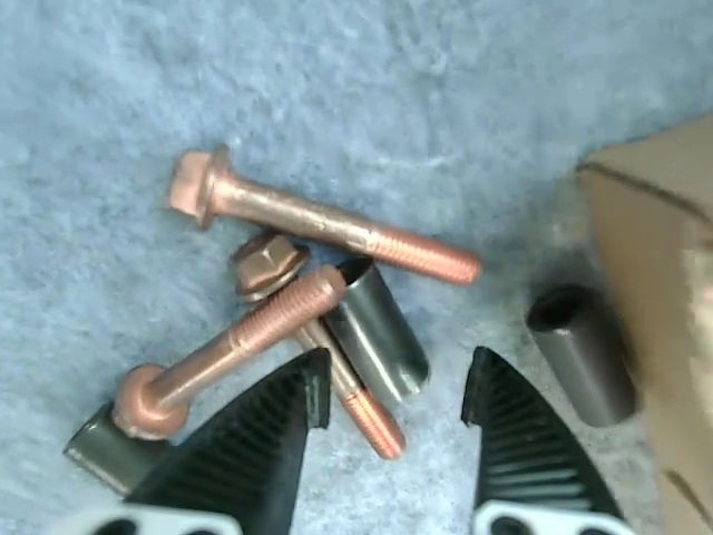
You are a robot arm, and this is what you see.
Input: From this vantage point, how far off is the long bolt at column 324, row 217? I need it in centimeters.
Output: In this image, the depth of the long bolt at column 324, row 217 is roughly 11.9 cm.
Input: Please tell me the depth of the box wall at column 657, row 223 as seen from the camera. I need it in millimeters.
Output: Measured from the camera, the box wall at column 657, row 223 is 90 mm away.
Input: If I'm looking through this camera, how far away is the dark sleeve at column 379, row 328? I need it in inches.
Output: The distance between the lens and the dark sleeve at column 379, row 328 is 4.9 in.
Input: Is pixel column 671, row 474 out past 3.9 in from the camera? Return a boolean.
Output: True
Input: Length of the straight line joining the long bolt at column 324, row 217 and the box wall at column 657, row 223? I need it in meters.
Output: The real-world distance between the long bolt at column 324, row 217 and the box wall at column 657, row 223 is approximately 0.069 m.
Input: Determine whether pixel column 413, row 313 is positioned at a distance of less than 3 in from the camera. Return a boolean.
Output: False
